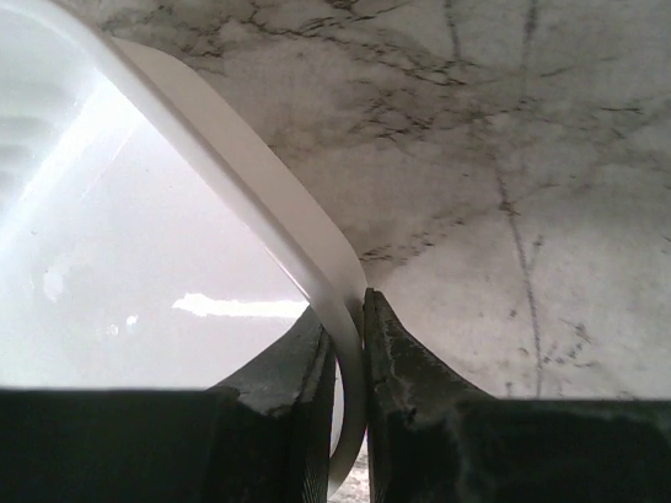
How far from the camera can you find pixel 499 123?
0.602ft

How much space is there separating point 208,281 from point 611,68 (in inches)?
6.93

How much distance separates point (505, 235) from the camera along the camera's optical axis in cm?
18.7

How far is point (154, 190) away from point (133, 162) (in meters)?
0.014

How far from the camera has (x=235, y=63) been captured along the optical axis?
0.723ft

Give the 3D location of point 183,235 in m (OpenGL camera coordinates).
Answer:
(-0.063, 0.007, -0.205)

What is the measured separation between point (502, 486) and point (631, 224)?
6.80 inches

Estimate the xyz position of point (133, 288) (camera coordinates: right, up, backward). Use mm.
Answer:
(-87, -16, -211)

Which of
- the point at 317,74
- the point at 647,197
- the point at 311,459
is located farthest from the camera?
the point at 317,74

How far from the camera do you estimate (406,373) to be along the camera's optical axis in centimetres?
8.4

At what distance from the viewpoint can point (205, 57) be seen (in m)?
0.225

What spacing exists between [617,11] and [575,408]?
0.606 ft

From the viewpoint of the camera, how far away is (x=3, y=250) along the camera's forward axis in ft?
0.724

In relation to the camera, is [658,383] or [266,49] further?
[266,49]

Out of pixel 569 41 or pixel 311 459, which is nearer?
pixel 311 459

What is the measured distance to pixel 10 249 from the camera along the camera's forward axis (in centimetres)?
22.0

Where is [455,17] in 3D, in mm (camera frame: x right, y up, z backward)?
(47, 92, -185)

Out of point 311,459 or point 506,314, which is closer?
point 311,459

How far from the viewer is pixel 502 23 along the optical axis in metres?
0.179

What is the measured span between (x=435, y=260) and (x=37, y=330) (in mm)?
180

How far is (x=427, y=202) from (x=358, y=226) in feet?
0.103

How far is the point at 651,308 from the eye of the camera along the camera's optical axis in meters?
0.171

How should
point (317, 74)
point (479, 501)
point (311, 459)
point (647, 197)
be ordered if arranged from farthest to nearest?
point (317, 74) → point (647, 197) → point (311, 459) → point (479, 501)
